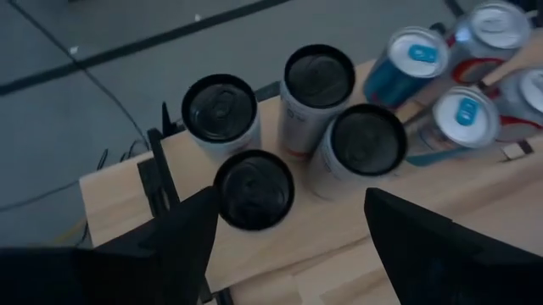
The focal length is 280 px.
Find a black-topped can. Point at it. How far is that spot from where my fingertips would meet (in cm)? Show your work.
Where the fingertips would meet: pixel (298, 203), depth ≈ 11.0 cm
Black-topped can: pixel (219, 107), depth ≈ 19.7 cm
Ahead = object depth − fingertip depth = 19.7 − 11.0 = 8.7 cm
Right of the fingertips ≈ -4.9 cm
Down from the fingertips ≈ -5.4 cm
Straight-line distance = √(ahead² + right² + down²) = √(8.7² + (-4.9)² + (-5.4)²) = 11.4 cm
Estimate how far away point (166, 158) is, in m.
0.344
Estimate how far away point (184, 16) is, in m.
1.554
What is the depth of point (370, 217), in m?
0.104
